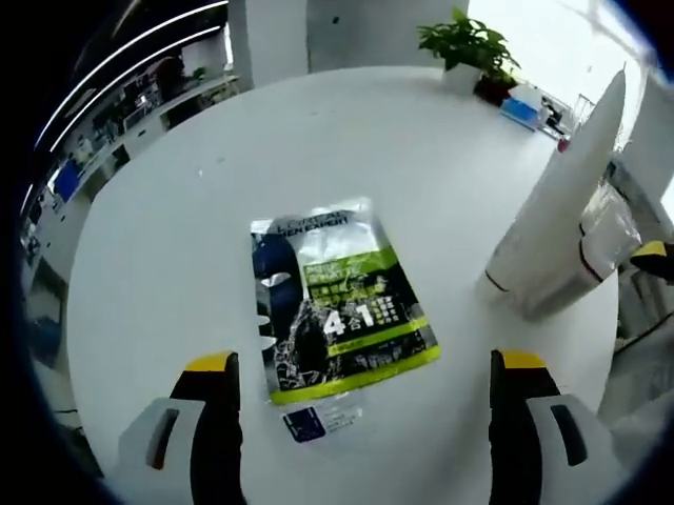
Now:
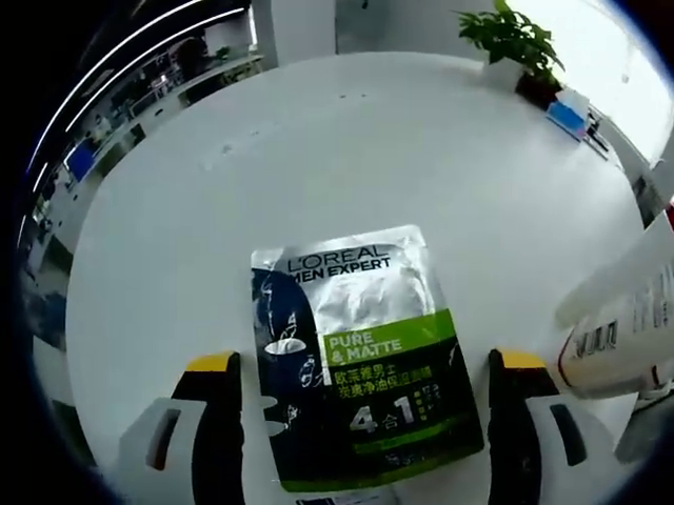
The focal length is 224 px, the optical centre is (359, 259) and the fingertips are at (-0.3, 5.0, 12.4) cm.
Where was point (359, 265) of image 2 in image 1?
[326, 223]
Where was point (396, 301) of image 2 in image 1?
[353, 244]
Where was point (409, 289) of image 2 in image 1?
[361, 237]
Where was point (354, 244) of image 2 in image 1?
[323, 211]
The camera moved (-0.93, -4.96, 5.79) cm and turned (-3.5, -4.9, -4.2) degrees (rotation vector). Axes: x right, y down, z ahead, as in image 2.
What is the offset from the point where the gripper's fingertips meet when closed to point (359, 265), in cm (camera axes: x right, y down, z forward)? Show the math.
Same point in image 1: (326, 223)
Lens distortion: small
With the camera's turn undone = (326, 223) rotated by (3.5, 4.9, 4.2) degrees = (348, 208)
Shift in y = 208 - 265 = -57 px
Pixels from centre = 208 - 259 = -51 px
Depth = (focal length * move down - pixels from centre * move ahead) / shift = (224 * (-4.96) - (-51) * 5.79) / (-57) = (-1111.04 - (-295.29)) / (-57) = -815.75 / (-57) = 14.3 cm
Right of the camera = (x - centre x) * depth / focal length = (359 - 359) * 14.3 / 224 = 0.0 cm
Down from the camera = (y - centre y) * depth / focal length = (265 - 259) * 14.3 / 224 = 0.4 cm
Offset = (right, down, depth) - fingertips = (0.0, 0.4, 14.3) - (-0.3, 5.0, 12.4) = (0.3, -4.6, 1.9) cm
If I closed now, would that point be between the fingertips? no
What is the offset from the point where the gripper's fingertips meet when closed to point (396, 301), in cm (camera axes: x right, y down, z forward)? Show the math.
Same point in image 1: (353, 244)
Lens distortion: small
With the camera's turn undone = (353, 244) rotated by (3.5, 4.9, 4.2) degrees = (374, 230)
Shift in y = 230 - 301 = -71 px
Pixels from centre = 230 - 259 = -29 px
Depth = (focal length * move down - pixels from centre * move ahead) / shift = (224 * (-4.96) - (-29) * 5.79) / (-71) = (-1111.04 - (-167.91)) / (-71) = -943.13 / (-71) = 13.3 cm
Right of the camera = (x - centre x) * depth / focal length = (396 - 359) * 13.3 / 224 = 2.2 cm
Down from the camera = (y - centre y) * depth / focal length = (301 - 259) * 13.3 / 224 = 2.5 cm
Offset = (right, down, depth) - fingertips = (2.2, 2.5, 13.3) - (-0.3, 5.0, 12.4) = (2.5, -2.5, 0.9) cm
If I closed now, would that point be between the fingertips? no
